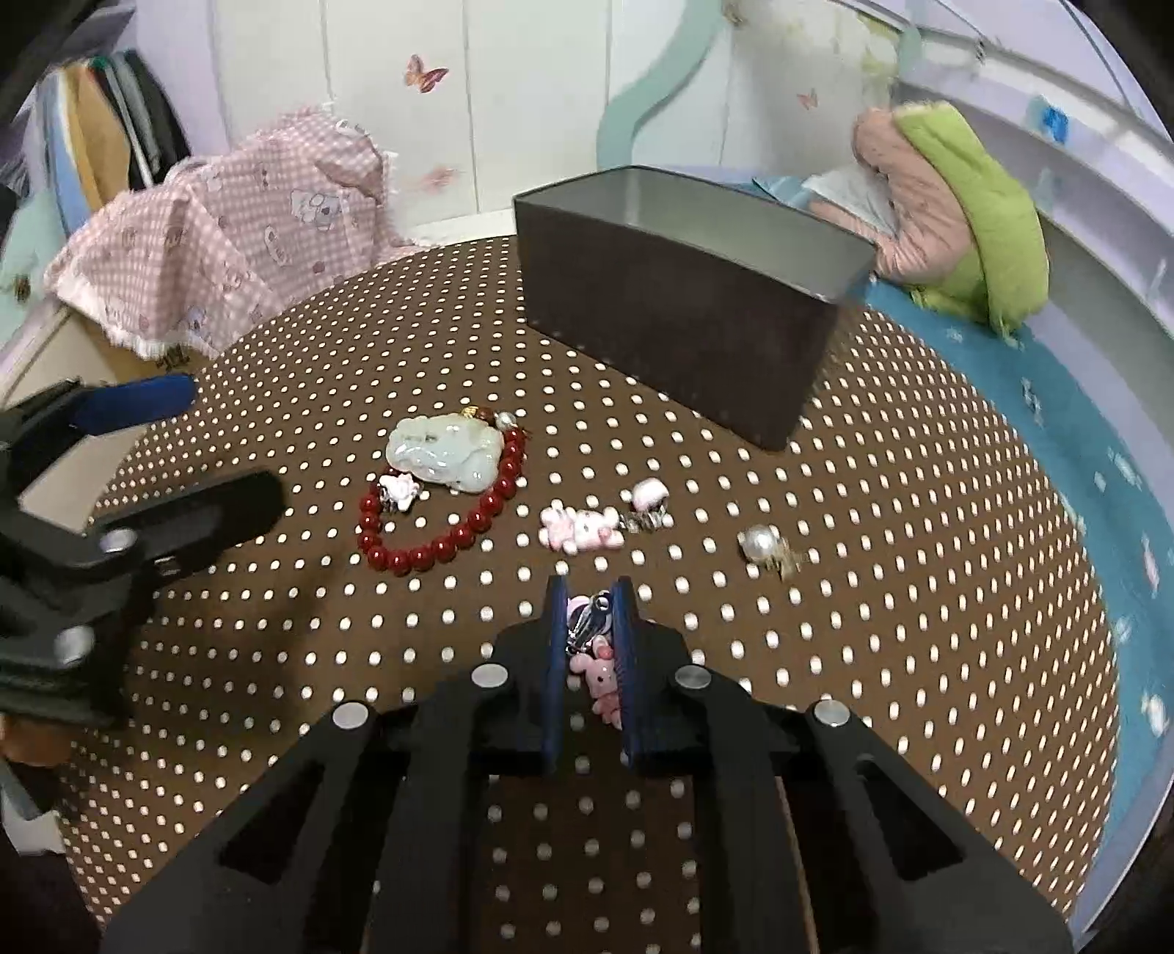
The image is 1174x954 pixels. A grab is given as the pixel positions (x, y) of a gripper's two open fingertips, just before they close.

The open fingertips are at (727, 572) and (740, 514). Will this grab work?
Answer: No

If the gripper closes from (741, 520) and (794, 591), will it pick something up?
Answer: No

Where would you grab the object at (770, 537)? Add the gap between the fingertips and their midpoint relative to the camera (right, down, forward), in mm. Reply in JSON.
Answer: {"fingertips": [[751, 594], [777, 517]], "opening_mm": 32, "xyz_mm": [58, 24, 138]}

